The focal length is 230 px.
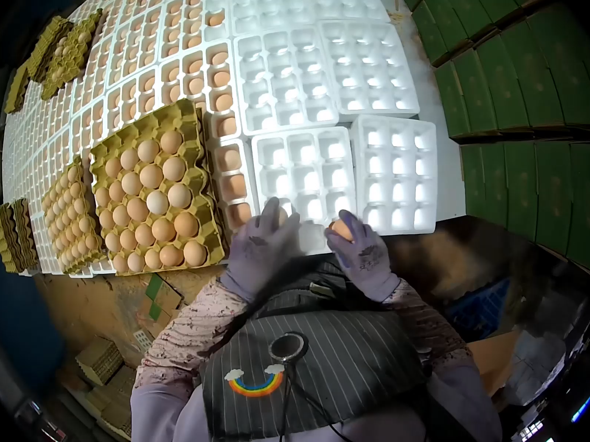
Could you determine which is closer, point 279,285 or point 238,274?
point 238,274

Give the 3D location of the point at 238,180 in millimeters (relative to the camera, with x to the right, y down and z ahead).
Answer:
(-110, -80, 429)

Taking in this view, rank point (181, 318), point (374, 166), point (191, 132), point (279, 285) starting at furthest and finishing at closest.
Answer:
point (374, 166)
point (279, 285)
point (191, 132)
point (181, 318)

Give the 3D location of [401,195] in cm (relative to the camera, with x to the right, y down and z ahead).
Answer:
(23.4, -5.5, 45.7)

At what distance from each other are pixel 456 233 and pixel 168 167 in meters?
1.737

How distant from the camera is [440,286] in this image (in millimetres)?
1330

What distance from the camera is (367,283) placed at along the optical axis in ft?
1.139

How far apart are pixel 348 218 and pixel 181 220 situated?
10.79 inches

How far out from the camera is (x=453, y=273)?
4.271ft

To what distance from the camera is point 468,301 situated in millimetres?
1284

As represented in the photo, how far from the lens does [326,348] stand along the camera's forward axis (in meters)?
0.212

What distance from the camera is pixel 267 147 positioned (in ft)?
1.512

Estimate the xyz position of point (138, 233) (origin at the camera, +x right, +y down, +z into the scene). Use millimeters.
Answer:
(-286, 24, 343)

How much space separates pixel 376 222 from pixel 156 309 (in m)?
1.743

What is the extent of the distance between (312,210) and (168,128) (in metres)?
0.335

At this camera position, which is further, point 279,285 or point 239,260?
point 279,285

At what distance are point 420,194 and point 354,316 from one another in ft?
1.159

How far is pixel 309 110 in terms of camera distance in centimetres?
44.0

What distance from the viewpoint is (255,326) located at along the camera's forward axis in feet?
0.942

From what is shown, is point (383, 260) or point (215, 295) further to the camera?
point (383, 260)

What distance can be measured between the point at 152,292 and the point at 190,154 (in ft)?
5.120

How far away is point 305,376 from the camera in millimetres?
193

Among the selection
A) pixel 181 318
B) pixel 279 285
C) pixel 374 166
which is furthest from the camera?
pixel 374 166
